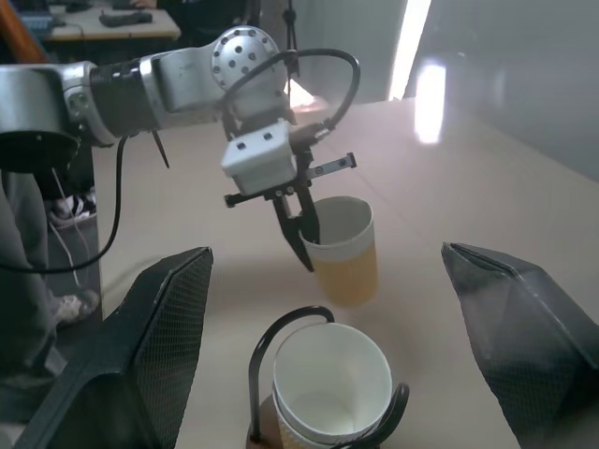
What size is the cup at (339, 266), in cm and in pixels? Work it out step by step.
Physical span ≈ 9.9 cm
Endpoints: (334, 197), (343, 306)
Apparent span = √((343 − 334)² + (306 − 197)²) = 109 px
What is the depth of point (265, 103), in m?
0.288
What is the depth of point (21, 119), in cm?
26.5
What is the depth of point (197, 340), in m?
0.088
